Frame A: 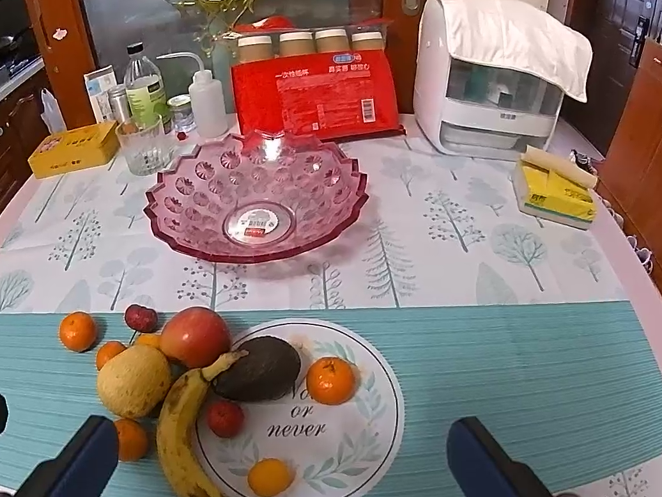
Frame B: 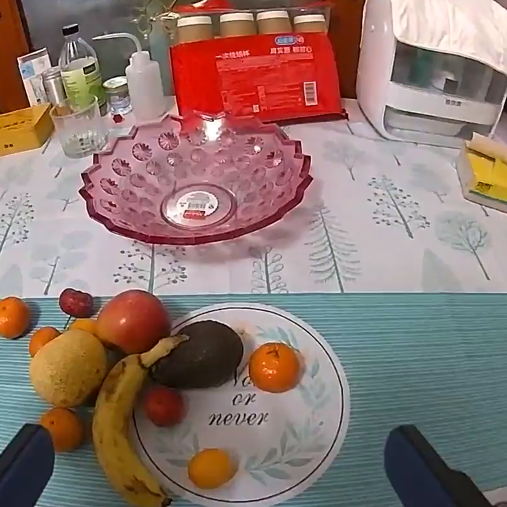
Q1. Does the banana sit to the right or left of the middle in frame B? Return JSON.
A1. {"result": "left"}

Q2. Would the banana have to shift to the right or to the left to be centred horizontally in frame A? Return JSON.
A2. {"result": "right"}

